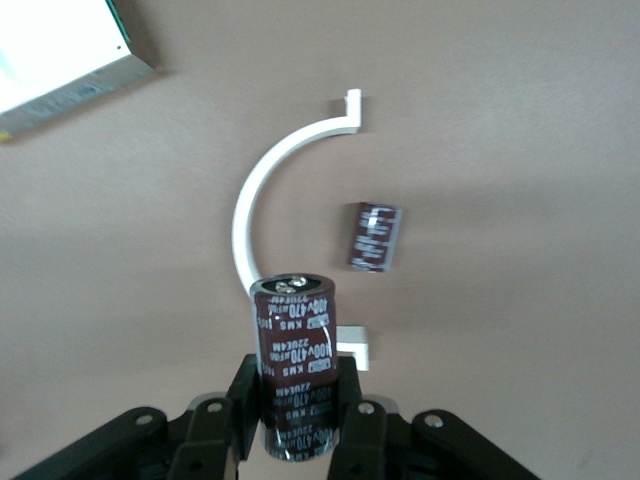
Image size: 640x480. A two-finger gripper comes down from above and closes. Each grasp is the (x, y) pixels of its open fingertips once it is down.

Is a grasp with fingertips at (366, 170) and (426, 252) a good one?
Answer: No

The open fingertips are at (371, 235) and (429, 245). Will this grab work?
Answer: No

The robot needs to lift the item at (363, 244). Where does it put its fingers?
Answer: [[337, 227], [404, 241]]

